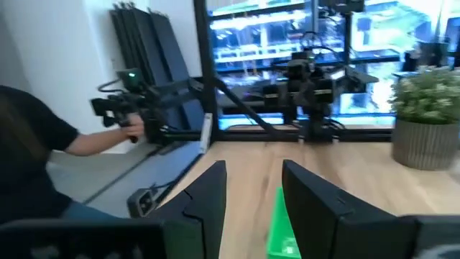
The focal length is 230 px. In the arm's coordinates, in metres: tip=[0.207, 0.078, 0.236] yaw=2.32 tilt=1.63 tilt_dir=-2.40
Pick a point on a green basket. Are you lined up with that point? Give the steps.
Green basket: pixel (282, 245)
Where the gripper would land if lowered straight down: below the picture
Error right in the picture: about 0.049 m
Error up in the picture: about 0.208 m
Picture right, in the arm's axes = (cos(yaw), sin(yaw)) = (cos(2.32), sin(2.32)) = (-0.681, 0.732)
Picture up, in the arm's axes = (-sin(yaw), cos(yaw)) = (-0.732, -0.681)
Move = error right * picture right + error up * picture up = 0.049 * (-0.681, 0.732) + 0.208 * (-0.732, -0.681) = (-0.186, -0.106) m
Target = tip + move = (0.207, 0.078) + (-0.186, -0.106) = (0.021, -0.028) m
Length of the move = sqrt((-0.186)^2 + (-0.106)^2) = 0.214 m
Lined up (within 0.02 m)? 0.214 >= 0.02, so no
